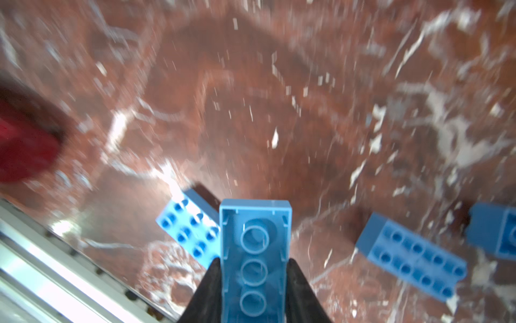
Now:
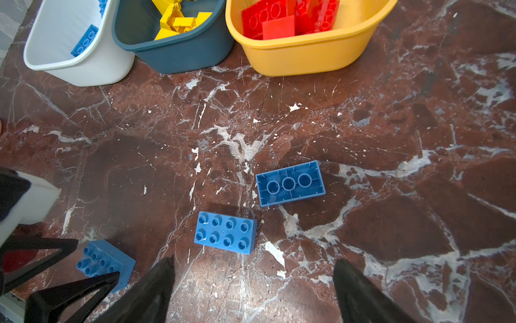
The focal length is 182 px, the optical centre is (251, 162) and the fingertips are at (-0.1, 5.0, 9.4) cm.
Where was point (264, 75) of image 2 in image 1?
out of view
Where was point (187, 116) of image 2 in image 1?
[382, 43]
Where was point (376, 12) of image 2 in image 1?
out of view
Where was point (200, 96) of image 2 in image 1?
[417, 13]
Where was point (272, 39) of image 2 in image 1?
out of view
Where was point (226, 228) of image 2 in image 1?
[420, 258]
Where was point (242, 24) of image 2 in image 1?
out of view
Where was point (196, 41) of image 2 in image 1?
out of view
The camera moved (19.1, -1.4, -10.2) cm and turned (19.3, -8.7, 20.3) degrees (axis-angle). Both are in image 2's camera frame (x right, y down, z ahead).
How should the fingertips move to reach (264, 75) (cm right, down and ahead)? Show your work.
Match in image 1: out of view, so can't triangulate
Depth: about 23.5 cm
Right of the camera: about 1.7 cm
Down from the camera: about -10.5 cm
From the fingertips = (right, down, depth) - fingertips = (1.7, -10.5, 23.5) - (-0.1, 5.0, 9.4) = (1.8, -15.5, 14.1) cm
Between the fingers? no
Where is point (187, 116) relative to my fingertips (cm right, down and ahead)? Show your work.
Match in image 1: (382, 43)
Lens distortion: small
Corrected for the turn = (382, 43) rotated by (-19.3, 8.7, -20.3) degrees = (361, 72)
Parallax in x = 361 - 187 = 174 px
Pixels from centre = 361 - 251 = 110 px
Depth = (focal length * move right - pixels from centre * move ahead) / parallax = (182 * 19.1 - 110 * (-10.2)) / 174 = (3476.2 - (-1122)) / 174 = 4598.2 / 174 = 26.4 cm
Right of the camera: about -9.2 cm
Down from the camera: about -6.2 cm
From the fingertips = (right, down, depth) - fingertips = (-9.2, -6.2, 26.4) - (-0.1, 5.0, 9.4) = (-9.1, -11.2, 17.0) cm
Between the fingers? no
